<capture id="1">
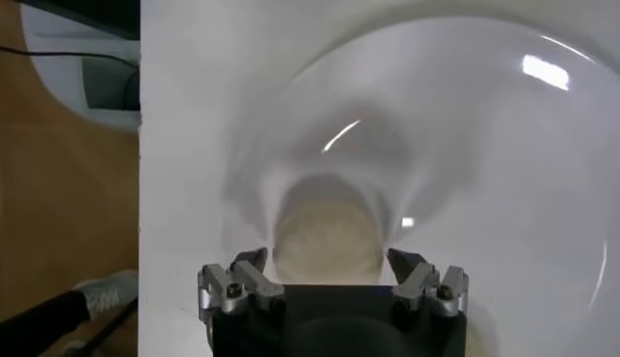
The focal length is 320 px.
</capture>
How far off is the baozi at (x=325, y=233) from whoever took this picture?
20.3cm
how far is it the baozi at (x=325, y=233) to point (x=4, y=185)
141.5cm
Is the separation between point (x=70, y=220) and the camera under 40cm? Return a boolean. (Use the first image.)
false
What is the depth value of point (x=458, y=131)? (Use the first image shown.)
22.8cm
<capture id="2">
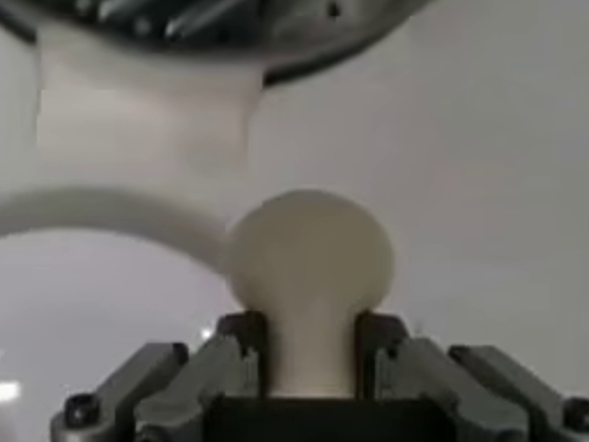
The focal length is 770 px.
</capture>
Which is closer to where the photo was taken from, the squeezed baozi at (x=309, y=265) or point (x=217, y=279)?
the squeezed baozi at (x=309, y=265)
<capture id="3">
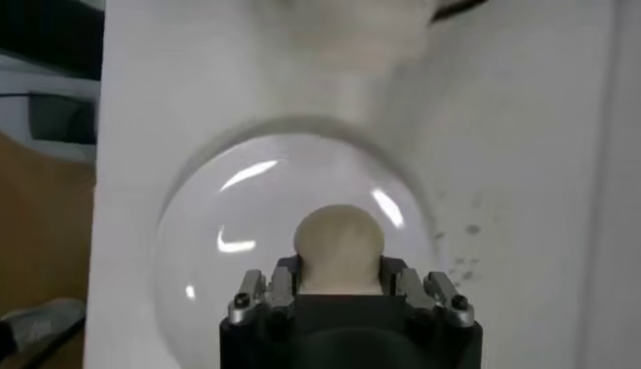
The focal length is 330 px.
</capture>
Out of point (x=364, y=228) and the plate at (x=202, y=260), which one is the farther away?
the plate at (x=202, y=260)
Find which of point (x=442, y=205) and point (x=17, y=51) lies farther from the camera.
point (x=17, y=51)
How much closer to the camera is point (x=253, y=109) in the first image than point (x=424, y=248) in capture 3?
13.6cm
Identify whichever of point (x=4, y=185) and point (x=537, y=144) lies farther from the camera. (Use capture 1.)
point (x=4, y=185)
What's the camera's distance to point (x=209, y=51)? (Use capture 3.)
37.2cm
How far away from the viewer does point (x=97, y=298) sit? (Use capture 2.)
45.8cm
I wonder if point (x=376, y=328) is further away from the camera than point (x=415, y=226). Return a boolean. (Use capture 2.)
false
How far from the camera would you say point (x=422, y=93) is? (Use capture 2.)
51.0cm
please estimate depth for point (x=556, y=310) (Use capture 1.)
23.6cm
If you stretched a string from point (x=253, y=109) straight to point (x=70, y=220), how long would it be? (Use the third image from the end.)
118.9cm
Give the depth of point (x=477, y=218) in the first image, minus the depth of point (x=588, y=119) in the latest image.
-16.4cm
